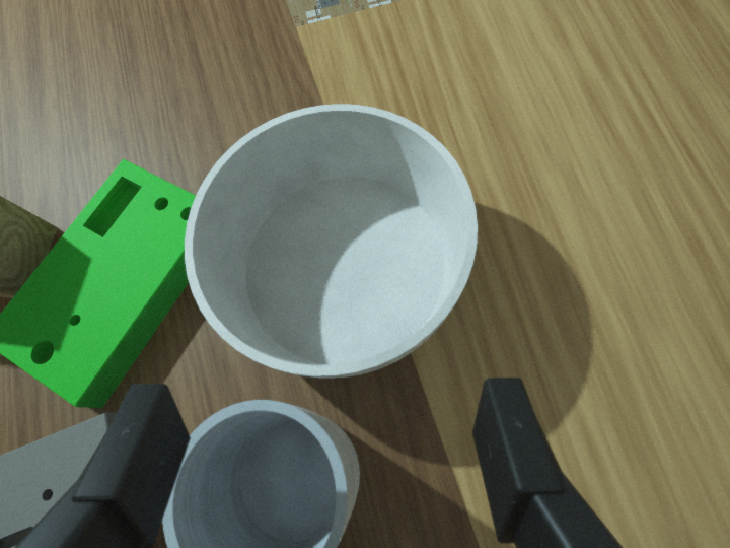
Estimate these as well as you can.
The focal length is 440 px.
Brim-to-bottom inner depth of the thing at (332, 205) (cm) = 4.7
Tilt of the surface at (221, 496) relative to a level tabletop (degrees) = 87
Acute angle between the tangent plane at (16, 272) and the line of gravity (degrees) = 0
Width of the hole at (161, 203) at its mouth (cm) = 0.8
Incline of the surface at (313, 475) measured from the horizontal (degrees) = 0
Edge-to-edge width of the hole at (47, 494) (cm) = 0.5
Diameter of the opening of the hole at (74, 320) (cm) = 0.6
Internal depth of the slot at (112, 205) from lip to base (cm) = 0.9
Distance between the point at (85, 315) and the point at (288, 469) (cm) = 12.2
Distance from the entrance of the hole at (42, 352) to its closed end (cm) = 0.9
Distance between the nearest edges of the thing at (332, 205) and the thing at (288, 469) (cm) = 1.1
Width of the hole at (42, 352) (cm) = 1.1
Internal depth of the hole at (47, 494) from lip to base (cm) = 0.5
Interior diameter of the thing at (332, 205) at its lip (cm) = 11.4
